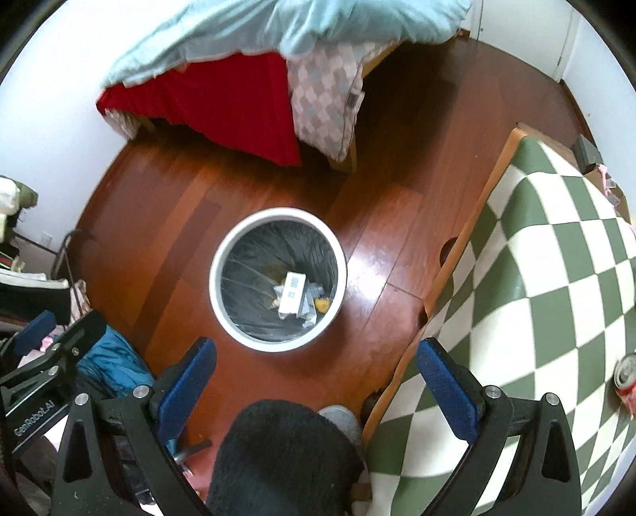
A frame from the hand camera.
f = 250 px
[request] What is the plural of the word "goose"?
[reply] Geese
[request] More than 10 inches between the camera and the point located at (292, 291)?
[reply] Yes.
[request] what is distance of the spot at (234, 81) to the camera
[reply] It's roughly 18 inches from the lens.
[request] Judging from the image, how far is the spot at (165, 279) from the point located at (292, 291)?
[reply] Just about 21 inches.
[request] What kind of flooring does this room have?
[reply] Shiny reddish-brown wood flooring
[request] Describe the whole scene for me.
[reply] This is a view from above of a bedroom with a reddish-brown floor and a round white bin with a dark liner in the middle. A bed with light blue and red fabric is at the top, and a green and white checkered surface is on the right. Black gripper arms with blue pads reach in from the bottom corners, and someone's leg in dark clothing shows between them.
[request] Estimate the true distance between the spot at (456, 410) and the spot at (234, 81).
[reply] Approximately 27 inches.
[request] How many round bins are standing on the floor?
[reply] There is one round bin on the floor.
